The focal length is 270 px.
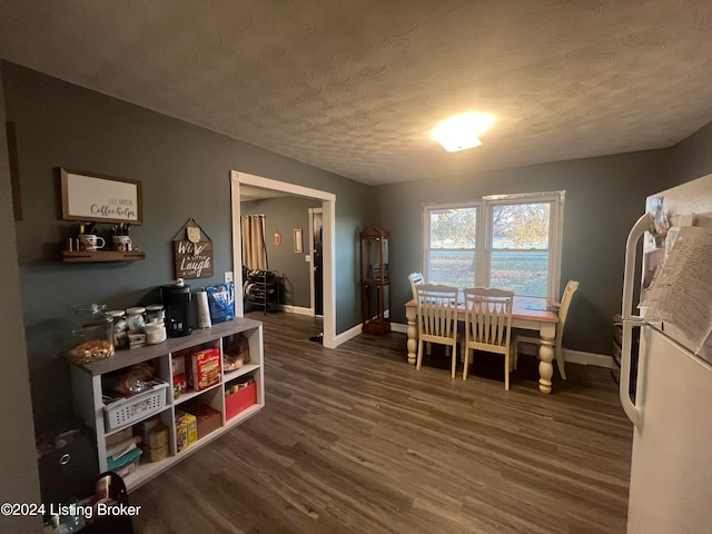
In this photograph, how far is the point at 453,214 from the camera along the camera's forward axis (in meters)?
3.96

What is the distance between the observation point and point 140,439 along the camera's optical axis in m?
1.75

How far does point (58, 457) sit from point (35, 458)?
0.63 metres

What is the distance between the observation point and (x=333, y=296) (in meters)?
3.75

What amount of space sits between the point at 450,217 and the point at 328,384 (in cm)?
279

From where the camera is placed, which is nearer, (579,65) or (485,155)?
(579,65)

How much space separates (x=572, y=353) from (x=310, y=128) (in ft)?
12.5

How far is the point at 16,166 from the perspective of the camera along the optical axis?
1.38m

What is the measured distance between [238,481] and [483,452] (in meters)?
1.58

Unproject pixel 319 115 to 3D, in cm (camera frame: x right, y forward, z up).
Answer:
(-26, 199, 110)

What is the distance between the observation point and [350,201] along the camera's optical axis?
406 centimetres

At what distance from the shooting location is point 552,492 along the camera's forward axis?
1.56 metres

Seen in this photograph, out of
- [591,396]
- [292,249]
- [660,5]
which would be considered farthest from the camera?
[292,249]

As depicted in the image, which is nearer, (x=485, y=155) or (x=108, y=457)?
(x=108, y=457)

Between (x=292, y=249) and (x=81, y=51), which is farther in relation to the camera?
(x=292, y=249)

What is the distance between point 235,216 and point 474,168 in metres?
2.93

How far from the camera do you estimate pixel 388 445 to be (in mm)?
1931

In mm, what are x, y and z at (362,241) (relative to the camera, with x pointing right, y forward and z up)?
(98, 4383, 399)

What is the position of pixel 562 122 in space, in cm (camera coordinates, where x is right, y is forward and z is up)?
(161, 214, 112)

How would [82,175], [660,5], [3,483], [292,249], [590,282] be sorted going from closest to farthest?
1. [3,483]
2. [660,5]
3. [82,175]
4. [590,282]
5. [292,249]

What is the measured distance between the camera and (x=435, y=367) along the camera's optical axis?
3.13 metres

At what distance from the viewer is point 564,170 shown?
3.20 meters

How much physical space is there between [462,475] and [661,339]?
4.49 feet
